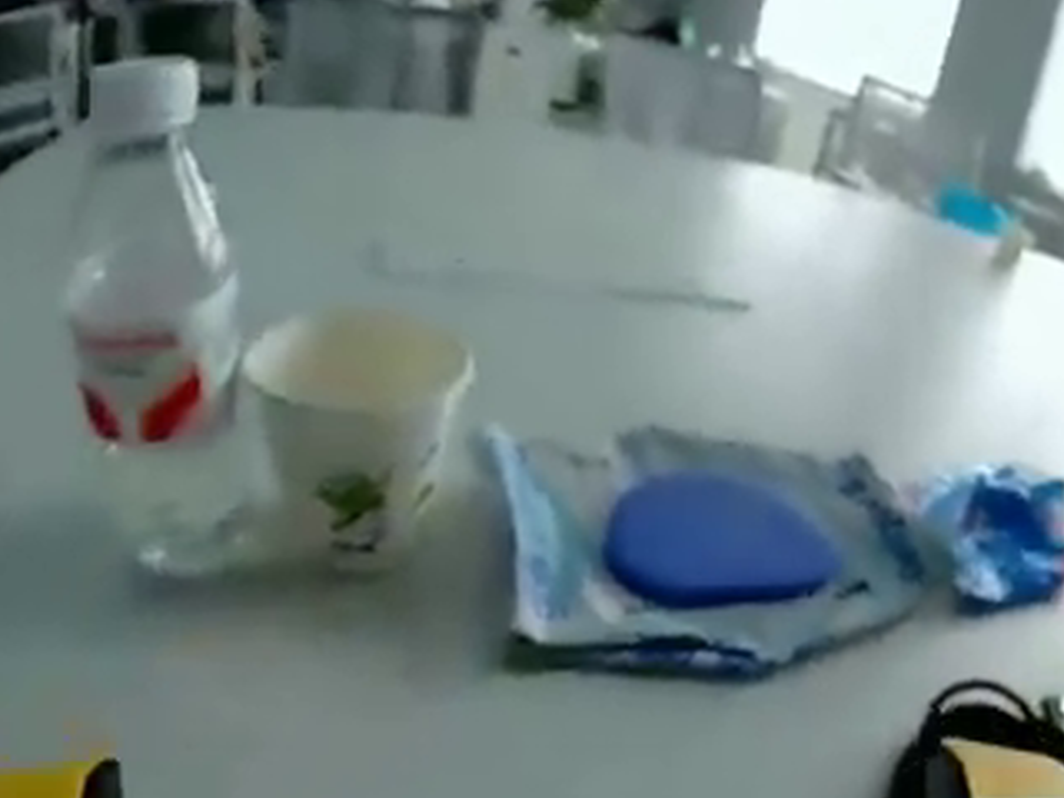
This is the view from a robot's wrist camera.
A gripper closing on the white paper cup needs an opening of about 0.063 meters.
Looking at the white paper cup and the bottle, the one further back is the white paper cup.
